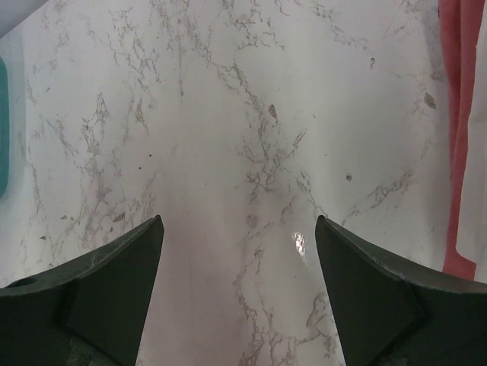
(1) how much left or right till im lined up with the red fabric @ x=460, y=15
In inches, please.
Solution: Close to 5.0 in to the right.
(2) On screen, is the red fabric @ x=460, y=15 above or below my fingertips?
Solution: The red fabric @ x=460, y=15 appears above the fingertips in the photo.
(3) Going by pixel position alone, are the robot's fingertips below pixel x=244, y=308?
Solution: No.
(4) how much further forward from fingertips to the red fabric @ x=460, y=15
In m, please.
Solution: Roughly 0.100 m ahead of the tips.
